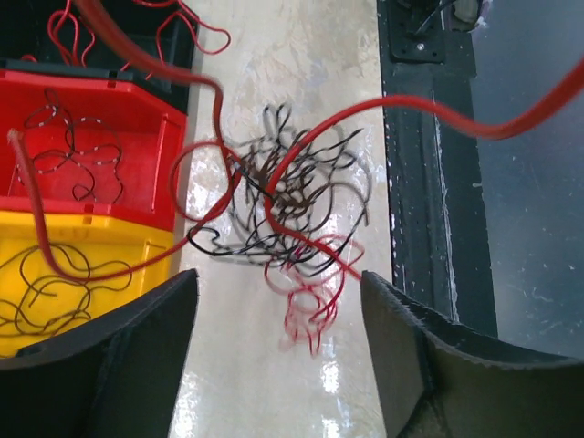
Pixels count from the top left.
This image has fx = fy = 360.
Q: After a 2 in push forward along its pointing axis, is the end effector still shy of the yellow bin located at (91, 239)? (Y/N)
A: Y
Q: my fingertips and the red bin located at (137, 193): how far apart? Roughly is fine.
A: ~11 in
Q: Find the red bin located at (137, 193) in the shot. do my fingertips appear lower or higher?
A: lower
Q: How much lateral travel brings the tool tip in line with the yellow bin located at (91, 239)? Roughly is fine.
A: 7 in left
